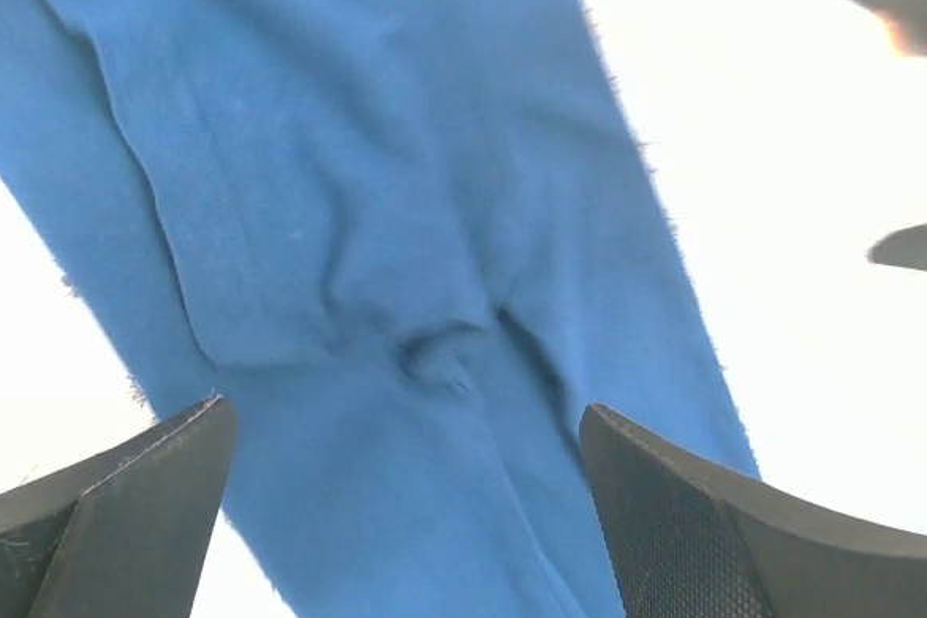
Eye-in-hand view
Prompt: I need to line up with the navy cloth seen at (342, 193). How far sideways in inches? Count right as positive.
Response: -0.8

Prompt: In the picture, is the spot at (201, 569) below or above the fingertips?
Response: below

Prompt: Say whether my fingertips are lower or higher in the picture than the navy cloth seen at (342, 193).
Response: lower

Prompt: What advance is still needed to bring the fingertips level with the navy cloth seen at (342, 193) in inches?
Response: 3.6

